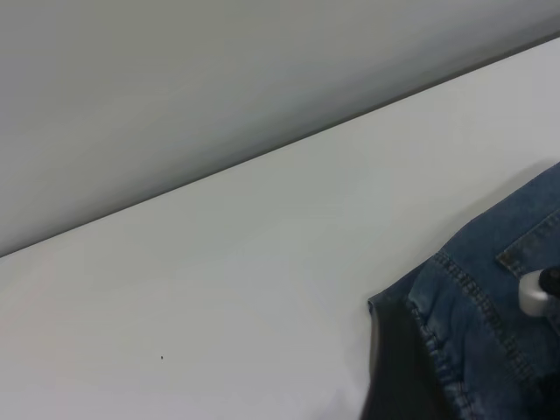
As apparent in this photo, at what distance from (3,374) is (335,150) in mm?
386

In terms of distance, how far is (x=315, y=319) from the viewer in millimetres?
466

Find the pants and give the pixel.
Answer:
(489, 305)

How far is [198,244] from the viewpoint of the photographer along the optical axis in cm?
53.3

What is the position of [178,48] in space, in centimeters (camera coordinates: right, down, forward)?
(-9.3, -14.4, 46.4)

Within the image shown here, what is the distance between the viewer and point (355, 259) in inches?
19.09

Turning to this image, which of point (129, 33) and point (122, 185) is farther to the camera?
point (122, 185)

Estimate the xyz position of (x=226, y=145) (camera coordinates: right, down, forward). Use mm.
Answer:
(-68, -80, 605)

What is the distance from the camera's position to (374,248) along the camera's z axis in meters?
0.486

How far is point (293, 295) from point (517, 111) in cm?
28.0

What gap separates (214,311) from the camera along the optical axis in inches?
19.37

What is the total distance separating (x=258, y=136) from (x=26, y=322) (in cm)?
30.7

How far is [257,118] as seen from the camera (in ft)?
1.916

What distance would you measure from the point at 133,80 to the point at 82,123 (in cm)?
6.9

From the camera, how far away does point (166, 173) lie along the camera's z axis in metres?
0.613

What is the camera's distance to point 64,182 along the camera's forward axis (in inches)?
22.40
